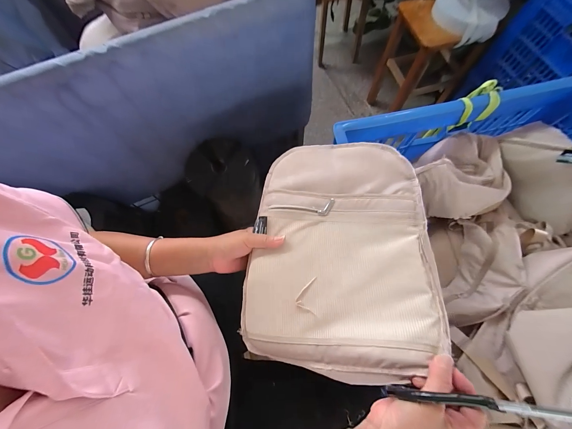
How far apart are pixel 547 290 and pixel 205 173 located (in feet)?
2.550

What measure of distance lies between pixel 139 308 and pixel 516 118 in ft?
3.000

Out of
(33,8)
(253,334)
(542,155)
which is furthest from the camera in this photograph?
(33,8)

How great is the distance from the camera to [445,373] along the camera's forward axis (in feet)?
0.905

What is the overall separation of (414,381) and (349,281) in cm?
14.0

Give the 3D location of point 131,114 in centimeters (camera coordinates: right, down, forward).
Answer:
(-33.7, -21.8, 53.4)

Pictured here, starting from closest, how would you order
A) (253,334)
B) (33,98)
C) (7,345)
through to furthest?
(7,345) < (253,334) < (33,98)

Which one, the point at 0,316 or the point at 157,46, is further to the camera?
the point at 157,46

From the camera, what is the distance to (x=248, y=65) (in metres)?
0.539

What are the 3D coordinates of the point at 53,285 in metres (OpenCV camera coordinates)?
(-0.188, 0.057, 0.198)

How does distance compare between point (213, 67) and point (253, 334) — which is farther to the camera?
point (213, 67)

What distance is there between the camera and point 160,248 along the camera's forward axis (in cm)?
38.7

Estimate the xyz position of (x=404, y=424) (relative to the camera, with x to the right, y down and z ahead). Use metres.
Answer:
(0.120, 0.212, 0.248)

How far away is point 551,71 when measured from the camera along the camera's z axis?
0.732 m

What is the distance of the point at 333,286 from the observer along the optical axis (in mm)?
376

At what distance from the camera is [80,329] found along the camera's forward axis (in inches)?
7.92

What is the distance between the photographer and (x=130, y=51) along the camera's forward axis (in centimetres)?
44.0

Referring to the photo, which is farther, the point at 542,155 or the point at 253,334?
the point at 542,155

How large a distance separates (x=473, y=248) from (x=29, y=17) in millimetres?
1748

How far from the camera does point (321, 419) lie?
42.7cm

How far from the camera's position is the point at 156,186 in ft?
2.329

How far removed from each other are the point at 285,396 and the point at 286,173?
1.366 ft

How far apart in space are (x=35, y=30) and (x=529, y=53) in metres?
1.822
